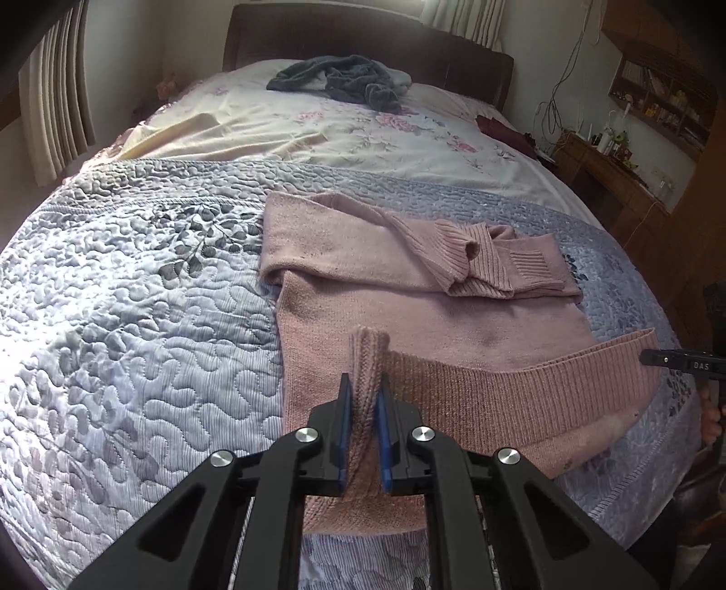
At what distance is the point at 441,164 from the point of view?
0.649 meters

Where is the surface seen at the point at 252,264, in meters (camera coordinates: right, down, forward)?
(-0.126, -0.050, 0.297)

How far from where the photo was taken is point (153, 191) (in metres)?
0.352

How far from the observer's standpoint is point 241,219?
0.339 m

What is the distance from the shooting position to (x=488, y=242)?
396mm

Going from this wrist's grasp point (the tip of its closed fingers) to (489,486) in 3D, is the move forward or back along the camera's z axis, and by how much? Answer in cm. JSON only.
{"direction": "back", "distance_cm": 7.0}

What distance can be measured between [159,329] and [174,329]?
0.61 inches

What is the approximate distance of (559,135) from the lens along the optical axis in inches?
61.57

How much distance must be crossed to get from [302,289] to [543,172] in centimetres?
117.8

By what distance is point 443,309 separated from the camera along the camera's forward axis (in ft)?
1.051

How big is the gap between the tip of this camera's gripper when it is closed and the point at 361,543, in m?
0.130

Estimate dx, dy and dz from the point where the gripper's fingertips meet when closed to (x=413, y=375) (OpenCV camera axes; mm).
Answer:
(30, 4, 30)

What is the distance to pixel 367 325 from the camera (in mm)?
270

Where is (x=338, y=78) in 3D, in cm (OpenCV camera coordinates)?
(-9.8, -93.2, 84.1)

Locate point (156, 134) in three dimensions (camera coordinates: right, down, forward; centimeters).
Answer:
(-49.8, -42.3, 43.3)

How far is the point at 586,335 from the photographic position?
0.324m

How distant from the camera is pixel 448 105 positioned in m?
1.095

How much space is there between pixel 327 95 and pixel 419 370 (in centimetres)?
117.5

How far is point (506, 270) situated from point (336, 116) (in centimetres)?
69.2

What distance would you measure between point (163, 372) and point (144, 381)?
21mm

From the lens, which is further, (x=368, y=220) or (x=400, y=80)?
(x=400, y=80)

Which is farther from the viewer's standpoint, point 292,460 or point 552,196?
point 552,196

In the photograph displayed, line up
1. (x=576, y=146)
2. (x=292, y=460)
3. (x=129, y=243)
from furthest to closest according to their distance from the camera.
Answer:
1. (x=576, y=146)
2. (x=129, y=243)
3. (x=292, y=460)

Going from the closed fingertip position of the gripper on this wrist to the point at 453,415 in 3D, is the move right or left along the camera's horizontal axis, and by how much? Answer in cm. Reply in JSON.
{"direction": "right", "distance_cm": 5.4}

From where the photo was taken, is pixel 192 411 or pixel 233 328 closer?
pixel 192 411

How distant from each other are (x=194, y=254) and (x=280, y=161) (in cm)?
29.1

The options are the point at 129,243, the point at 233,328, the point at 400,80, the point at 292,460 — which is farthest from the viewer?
the point at 400,80
